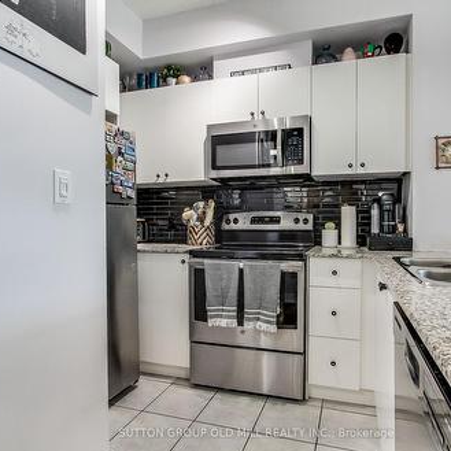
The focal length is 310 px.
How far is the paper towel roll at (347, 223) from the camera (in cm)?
223.8
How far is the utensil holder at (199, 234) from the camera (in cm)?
253.3
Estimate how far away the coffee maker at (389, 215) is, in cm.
211.5
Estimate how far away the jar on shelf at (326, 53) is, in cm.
225.6
